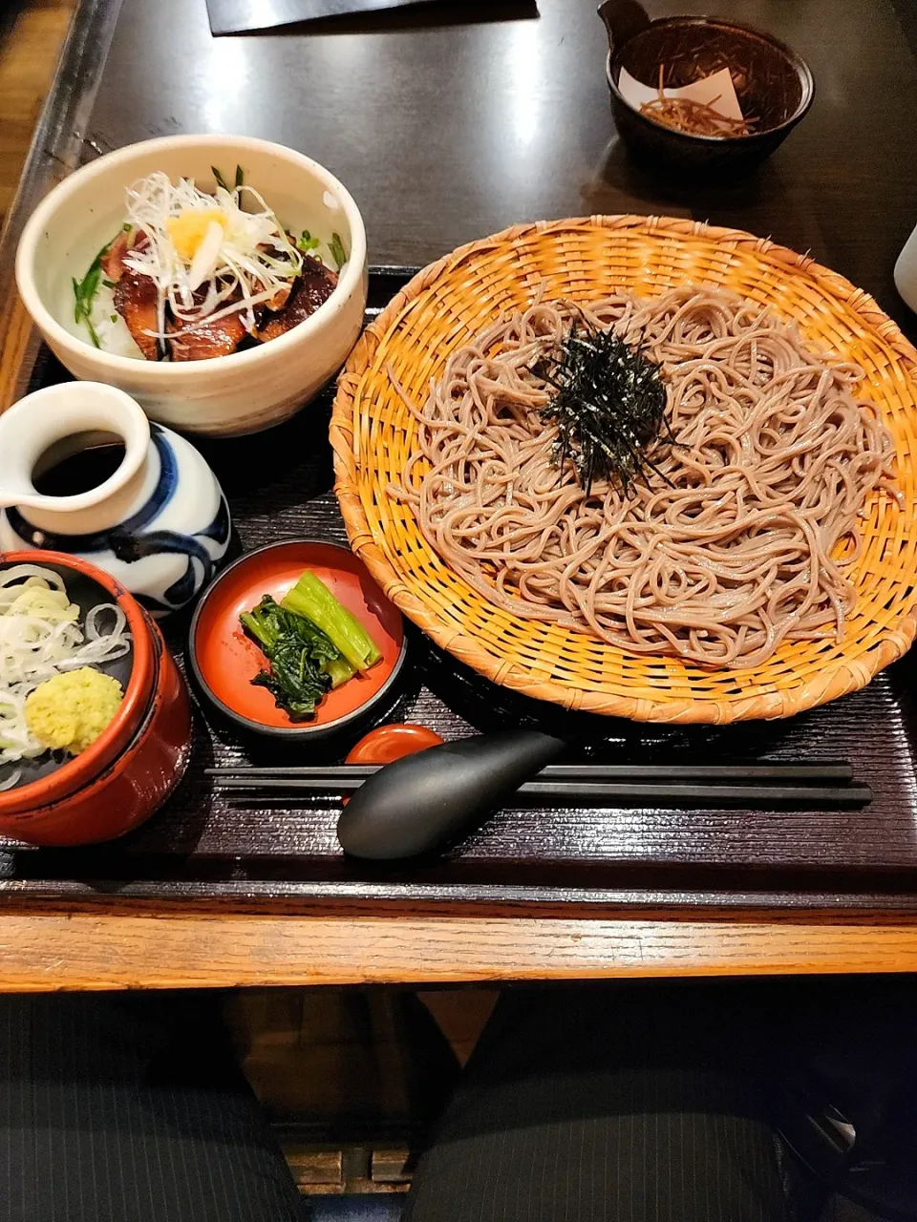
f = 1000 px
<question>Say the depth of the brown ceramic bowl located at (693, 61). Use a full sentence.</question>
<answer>The brown ceramic bowl located at (693, 61) lies at roughly 0.492 m from the camera.</answer>
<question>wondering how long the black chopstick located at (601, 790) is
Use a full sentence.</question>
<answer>Based on the photo, the length of the black chopstick located at (601, 790) is estimated at 0.213 m.</answer>
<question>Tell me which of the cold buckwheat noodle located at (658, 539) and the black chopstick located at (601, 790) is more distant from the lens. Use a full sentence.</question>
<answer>Seen from the camera, of the cold buckwheat noodle located at (658, 539) and the black chopstick located at (601, 790) the further one is the cold buckwheat noodle.</answer>
